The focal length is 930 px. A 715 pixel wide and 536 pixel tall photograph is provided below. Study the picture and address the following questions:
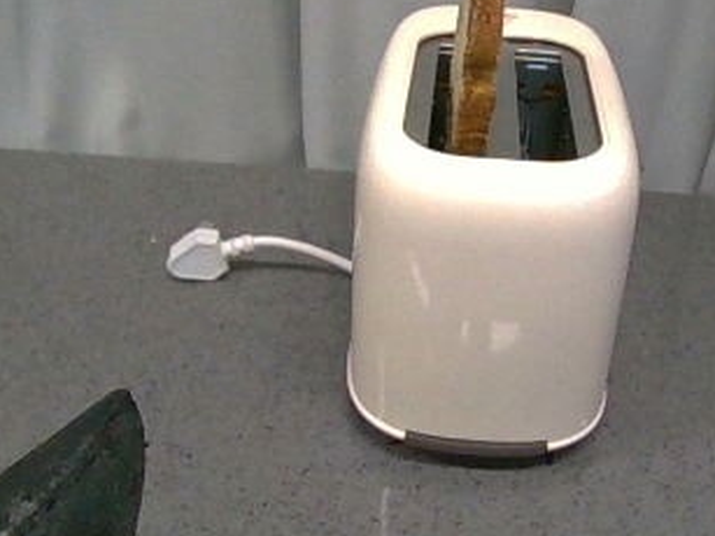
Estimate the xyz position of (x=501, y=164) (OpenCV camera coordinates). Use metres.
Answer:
(0.062, -0.044, 0.394)

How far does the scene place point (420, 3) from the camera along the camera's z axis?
65.7 cm

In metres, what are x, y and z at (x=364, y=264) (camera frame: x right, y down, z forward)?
(0.004, -0.002, 0.433)

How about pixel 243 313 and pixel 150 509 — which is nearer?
pixel 150 509

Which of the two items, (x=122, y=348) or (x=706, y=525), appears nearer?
(x=706, y=525)

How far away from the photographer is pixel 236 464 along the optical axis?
476 mm

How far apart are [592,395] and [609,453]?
40 millimetres

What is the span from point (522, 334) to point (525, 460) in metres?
0.088

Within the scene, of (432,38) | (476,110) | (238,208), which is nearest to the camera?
(476,110)

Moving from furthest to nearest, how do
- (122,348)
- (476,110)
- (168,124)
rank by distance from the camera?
(168,124), (122,348), (476,110)

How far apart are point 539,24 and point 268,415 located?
0.263 meters

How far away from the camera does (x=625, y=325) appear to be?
1.867 feet

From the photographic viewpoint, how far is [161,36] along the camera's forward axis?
2.313ft

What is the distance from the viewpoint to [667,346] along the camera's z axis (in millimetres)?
551

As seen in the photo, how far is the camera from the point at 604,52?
1.633 ft

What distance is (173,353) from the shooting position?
54.9cm

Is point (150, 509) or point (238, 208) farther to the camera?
point (238, 208)

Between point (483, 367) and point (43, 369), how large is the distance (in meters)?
0.259

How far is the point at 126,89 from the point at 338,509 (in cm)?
41.8

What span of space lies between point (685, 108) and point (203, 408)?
0.411m

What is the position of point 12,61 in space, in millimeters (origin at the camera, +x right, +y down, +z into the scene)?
(-265, -159, 739)

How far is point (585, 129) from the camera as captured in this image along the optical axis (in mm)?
433

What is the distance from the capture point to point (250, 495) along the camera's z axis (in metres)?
0.460
